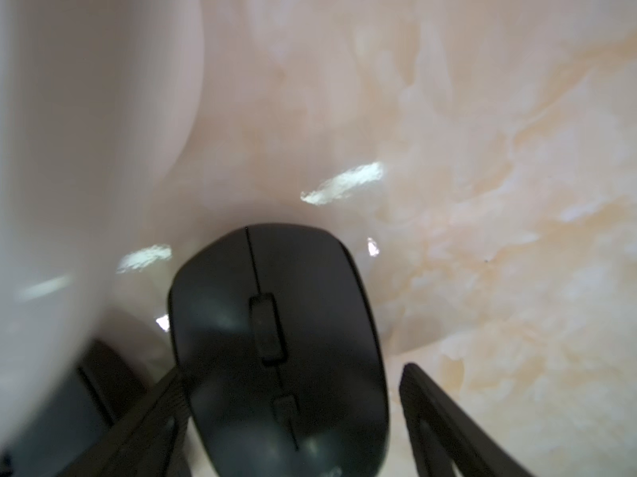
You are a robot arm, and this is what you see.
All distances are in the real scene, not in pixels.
pixel (116, 286) distance from pixel (332, 430) ... 0.075 m.
sensor-to-pixel (332, 430) distance ... 0.072 m.
3D distance between pixel (362, 338) and pixel (459, 148) ... 0.060 m.
pixel (362, 338) camera range ... 0.072 m.
